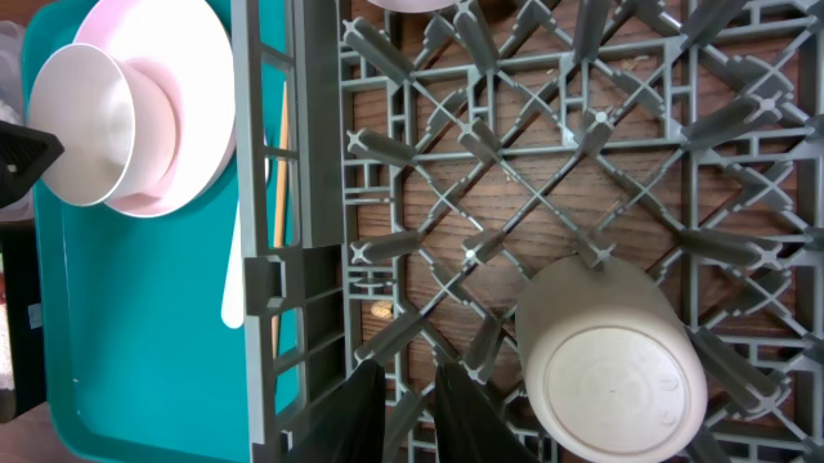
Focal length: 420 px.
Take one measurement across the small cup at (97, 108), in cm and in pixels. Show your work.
Real span ≈ 11.4 cm
Edge pixels: (81, 44), (121, 197)
Span in pixels = √((121 - 81)² + (197 - 44)²) = 158 px
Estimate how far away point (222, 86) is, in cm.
32.4
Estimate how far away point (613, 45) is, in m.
0.224
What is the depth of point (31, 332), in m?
0.387
